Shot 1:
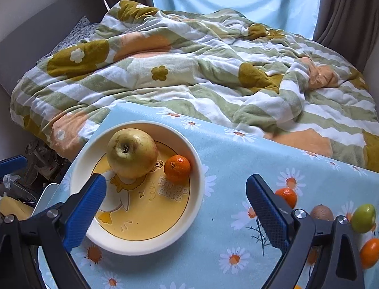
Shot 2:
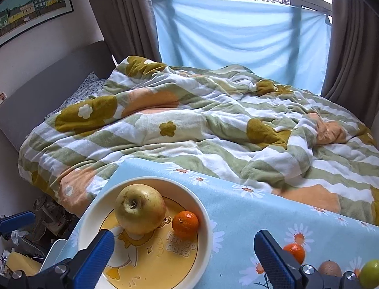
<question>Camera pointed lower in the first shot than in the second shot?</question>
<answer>yes</answer>
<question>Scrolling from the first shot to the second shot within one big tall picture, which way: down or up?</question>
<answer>up</answer>
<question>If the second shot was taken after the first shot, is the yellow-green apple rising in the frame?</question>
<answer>no</answer>
